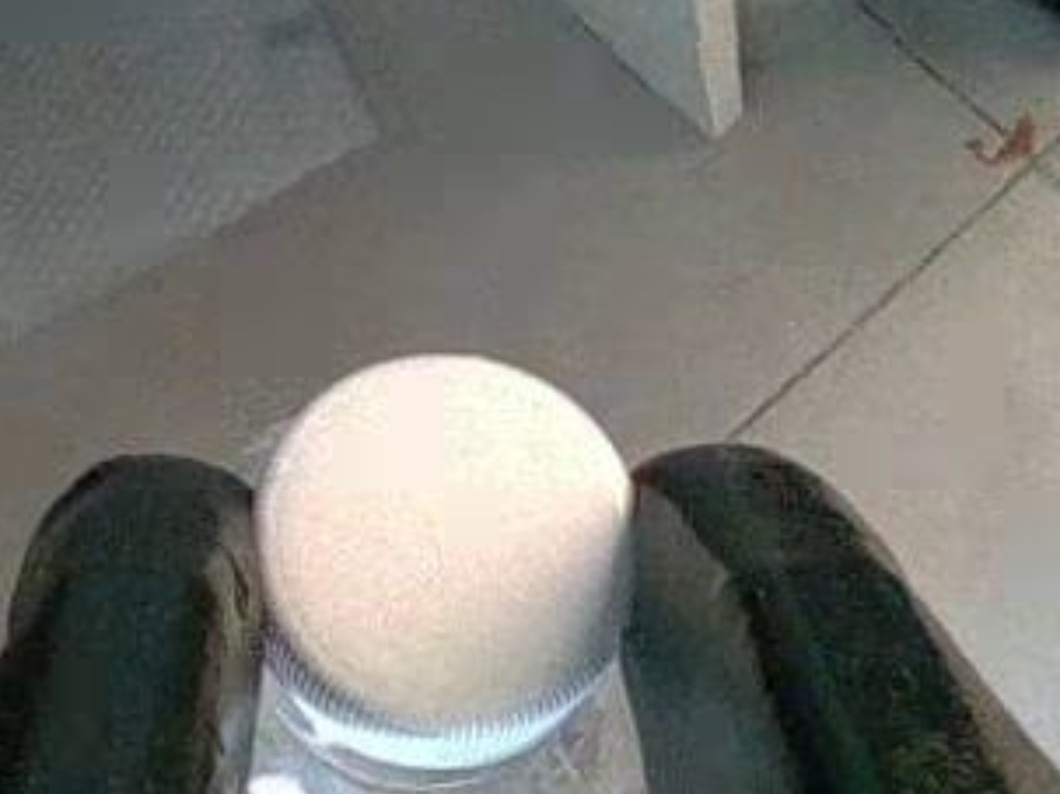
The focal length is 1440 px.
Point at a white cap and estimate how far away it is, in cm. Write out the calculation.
Position in the image: (446, 501)
Opposite edges: (444, 358), (444, 764)
Size in the image = 764 - 358 = 406 px
True size ≈ 2.8 cm
Distance = focal length × true size / size in the image = 1440 × 2.8 / 406 = 9.9 cm
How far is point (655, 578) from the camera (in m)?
0.091
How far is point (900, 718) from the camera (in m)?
0.064
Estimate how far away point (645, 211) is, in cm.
67.7
